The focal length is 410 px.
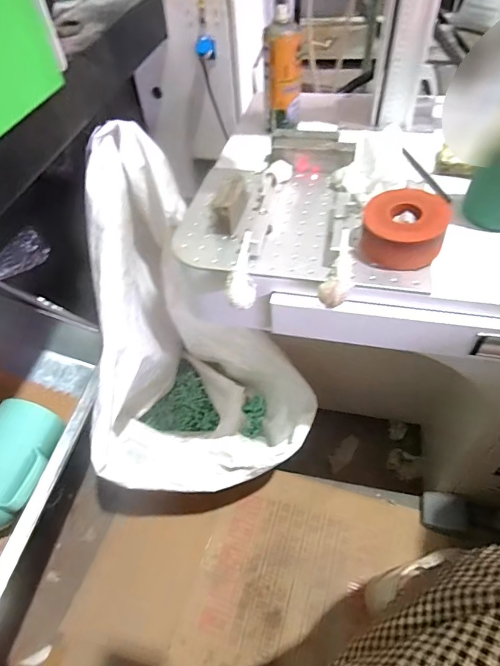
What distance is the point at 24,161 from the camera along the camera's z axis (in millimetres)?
646

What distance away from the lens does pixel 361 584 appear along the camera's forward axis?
2.506 ft

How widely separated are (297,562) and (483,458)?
1.323 ft

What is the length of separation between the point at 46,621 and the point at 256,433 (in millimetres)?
539

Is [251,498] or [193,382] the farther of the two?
[193,382]

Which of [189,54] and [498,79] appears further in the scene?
[189,54]

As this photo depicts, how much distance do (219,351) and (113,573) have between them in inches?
19.49

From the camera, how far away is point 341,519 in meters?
0.844

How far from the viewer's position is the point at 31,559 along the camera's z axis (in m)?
0.836

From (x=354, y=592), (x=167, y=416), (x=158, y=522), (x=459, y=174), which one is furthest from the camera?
(x=167, y=416)

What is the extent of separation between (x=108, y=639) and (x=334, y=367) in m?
0.763

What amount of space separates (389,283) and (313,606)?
632 millimetres

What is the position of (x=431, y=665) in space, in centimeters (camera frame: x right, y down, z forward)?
(15.8, 28.9, 35.5)

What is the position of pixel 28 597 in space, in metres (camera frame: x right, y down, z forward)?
(-0.439, 0.524, 0.809)

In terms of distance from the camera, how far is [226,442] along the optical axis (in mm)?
769

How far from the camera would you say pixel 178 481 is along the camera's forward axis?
73.7 centimetres

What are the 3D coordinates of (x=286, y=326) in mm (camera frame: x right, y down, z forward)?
(49, -9, 549)

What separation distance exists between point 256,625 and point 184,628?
13.3 cm

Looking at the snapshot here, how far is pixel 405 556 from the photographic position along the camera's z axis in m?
0.785

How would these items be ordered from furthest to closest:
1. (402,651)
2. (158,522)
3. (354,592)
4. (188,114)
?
1. (188,114)
2. (158,522)
3. (354,592)
4. (402,651)

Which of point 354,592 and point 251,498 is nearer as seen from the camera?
point 354,592

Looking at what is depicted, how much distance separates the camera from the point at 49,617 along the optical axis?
79.2cm

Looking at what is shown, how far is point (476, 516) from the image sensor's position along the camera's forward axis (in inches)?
32.44
